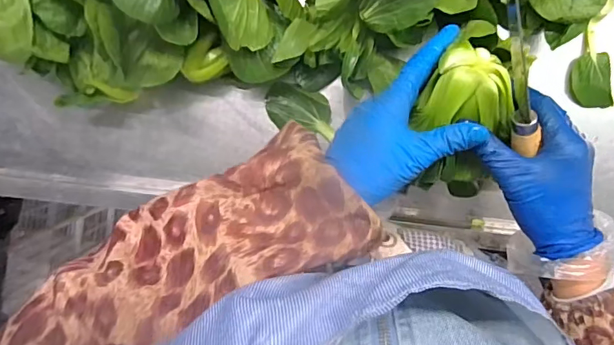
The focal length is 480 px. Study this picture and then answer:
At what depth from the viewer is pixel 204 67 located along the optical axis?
452 mm

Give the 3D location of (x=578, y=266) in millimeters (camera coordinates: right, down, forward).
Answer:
(183, 64, 293)

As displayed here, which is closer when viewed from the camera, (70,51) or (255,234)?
(255,234)

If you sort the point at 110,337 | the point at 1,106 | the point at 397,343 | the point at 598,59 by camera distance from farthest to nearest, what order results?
the point at 1,106, the point at 598,59, the point at 110,337, the point at 397,343

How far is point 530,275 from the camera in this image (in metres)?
0.310

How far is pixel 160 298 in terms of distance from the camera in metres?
0.297

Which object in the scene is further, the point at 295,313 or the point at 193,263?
the point at 193,263

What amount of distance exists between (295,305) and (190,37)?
27.2 centimetres

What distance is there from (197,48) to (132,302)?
0.767ft

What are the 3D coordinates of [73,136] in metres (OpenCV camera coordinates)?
(-0.212, -0.034, 0.504)

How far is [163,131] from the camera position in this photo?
500 mm

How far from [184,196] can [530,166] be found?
227 millimetres

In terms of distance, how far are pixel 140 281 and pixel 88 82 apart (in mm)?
222

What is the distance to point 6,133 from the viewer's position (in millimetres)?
514

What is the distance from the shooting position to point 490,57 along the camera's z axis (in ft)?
1.039

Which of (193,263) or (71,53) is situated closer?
(193,263)

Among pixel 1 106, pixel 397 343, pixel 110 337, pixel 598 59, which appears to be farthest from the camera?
pixel 1 106

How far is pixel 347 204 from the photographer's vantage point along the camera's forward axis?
11.75 inches

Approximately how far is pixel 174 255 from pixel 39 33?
0.749ft

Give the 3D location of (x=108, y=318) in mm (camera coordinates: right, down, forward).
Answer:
(-108, 83, 300)

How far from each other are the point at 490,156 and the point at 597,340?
5.75 inches

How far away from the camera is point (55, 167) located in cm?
51.0

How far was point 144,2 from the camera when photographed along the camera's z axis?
15.32 inches
